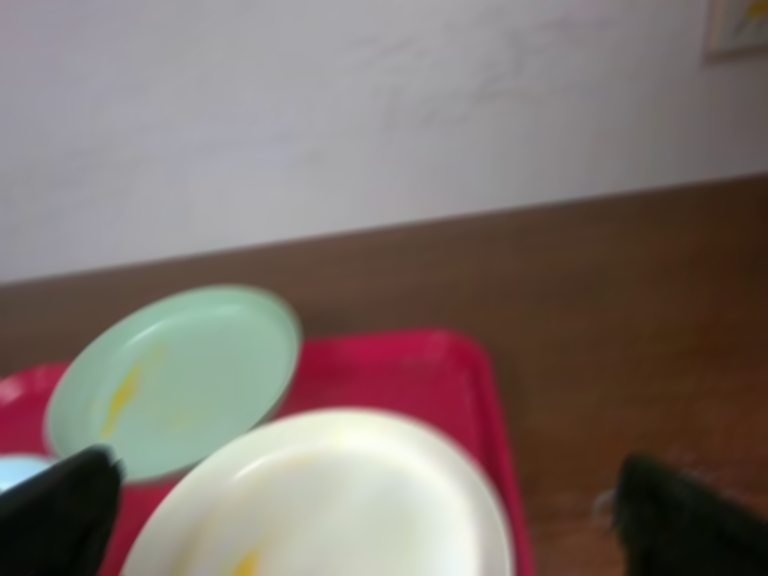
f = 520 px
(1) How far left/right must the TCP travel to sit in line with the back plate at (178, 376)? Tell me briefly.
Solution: Looks like 14.6 centimetres left.
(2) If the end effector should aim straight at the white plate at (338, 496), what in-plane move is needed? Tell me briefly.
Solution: Jog 1.5 centimetres left and 15.6 centimetres down.
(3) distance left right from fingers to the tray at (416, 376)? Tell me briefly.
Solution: I'd say 3.7 centimetres right.
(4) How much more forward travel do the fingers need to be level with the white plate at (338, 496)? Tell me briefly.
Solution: Something like 14.3 centimetres.
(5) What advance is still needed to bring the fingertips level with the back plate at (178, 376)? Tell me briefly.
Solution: It's 26.5 centimetres.
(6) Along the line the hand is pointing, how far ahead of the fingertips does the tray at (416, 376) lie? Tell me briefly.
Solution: 24.4 centimetres in the pointing direction.
